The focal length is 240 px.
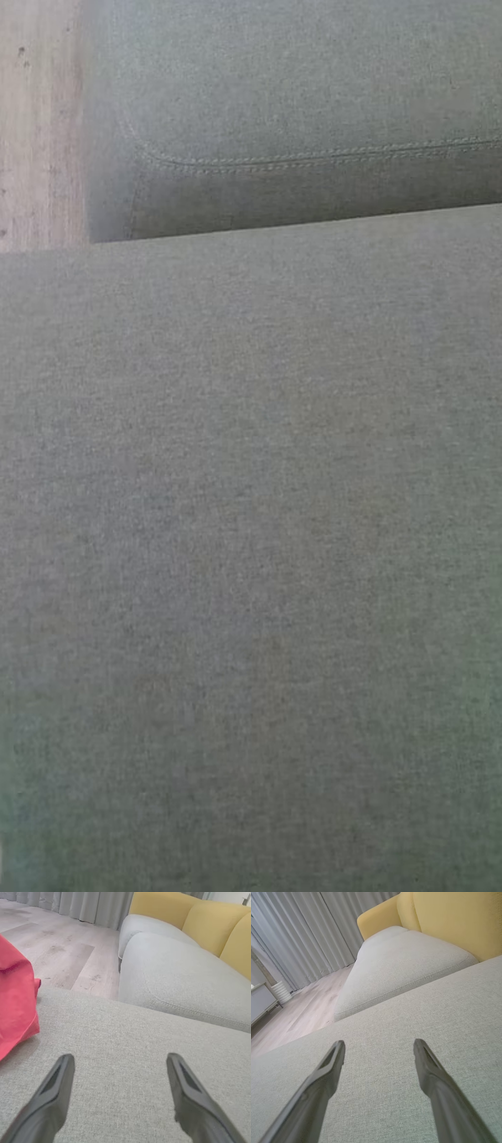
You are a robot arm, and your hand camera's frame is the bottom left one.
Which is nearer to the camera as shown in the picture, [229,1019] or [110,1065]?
[110,1065]

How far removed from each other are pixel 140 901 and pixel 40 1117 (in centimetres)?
288.7

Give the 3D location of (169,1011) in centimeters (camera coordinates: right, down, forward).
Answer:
(11.4, -1.4, 61.8)

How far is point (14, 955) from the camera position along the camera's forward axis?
0.838 ft

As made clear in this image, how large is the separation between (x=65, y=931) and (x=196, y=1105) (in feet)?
8.99

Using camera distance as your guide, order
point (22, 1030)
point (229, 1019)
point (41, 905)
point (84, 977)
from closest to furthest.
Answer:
point (22, 1030)
point (229, 1019)
point (84, 977)
point (41, 905)

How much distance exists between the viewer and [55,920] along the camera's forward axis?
9.632 feet

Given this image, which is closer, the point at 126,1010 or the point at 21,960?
the point at 21,960

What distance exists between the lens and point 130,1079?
23.7 centimetres

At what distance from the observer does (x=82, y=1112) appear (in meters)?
0.19

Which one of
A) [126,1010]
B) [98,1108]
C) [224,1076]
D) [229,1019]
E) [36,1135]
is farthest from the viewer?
[229,1019]

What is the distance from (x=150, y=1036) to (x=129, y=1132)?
0.16 m

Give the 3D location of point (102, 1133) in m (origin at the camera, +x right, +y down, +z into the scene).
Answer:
(-0.018, 0.092, 0.178)

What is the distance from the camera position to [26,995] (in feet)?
0.83

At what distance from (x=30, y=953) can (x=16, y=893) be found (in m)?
2.29

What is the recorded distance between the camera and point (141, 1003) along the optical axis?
667mm

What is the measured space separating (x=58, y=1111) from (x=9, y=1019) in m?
0.18

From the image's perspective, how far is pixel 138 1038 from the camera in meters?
0.32

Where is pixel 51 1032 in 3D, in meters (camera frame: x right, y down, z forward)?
(-0.088, 0.017, 0.276)

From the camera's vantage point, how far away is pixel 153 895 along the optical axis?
260.6 centimetres

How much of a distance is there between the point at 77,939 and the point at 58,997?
2191mm

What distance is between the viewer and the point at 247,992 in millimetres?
808

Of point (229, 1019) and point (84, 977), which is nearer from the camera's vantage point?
point (229, 1019)
